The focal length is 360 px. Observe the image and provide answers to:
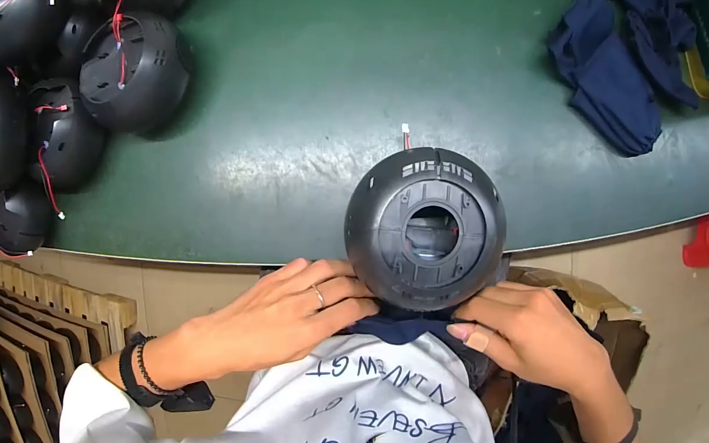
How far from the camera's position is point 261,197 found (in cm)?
35.3

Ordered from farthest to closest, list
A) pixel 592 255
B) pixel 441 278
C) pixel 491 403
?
pixel 592 255
pixel 491 403
pixel 441 278

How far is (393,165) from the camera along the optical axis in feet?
0.886

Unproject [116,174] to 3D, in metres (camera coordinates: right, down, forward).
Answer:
(-0.289, -0.047, 0.368)

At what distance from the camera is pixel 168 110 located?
1.129ft

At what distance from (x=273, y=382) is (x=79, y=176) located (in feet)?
1.121

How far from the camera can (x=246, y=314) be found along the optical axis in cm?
28.5

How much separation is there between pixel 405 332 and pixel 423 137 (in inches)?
7.30

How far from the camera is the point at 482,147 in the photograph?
1.100ft

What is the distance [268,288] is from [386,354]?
0.635ft

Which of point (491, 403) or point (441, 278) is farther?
point (491, 403)

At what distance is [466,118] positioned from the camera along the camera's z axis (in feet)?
1.102

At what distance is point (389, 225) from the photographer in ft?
0.852

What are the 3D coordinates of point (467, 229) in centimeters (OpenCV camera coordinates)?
(8.2, 0.7, 25.6)

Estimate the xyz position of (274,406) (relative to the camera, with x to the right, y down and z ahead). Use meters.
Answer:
(-0.087, 0.216, 0.370)

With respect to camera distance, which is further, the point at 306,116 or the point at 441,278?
the point at 306,116

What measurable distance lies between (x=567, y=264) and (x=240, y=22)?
1.175 metres

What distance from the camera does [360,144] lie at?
13.49 inches

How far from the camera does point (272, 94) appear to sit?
1.144 ft

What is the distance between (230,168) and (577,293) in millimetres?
721

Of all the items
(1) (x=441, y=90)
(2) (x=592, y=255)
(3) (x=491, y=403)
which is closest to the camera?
(1) (x=441, y=90)

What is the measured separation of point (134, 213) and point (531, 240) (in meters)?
0.441
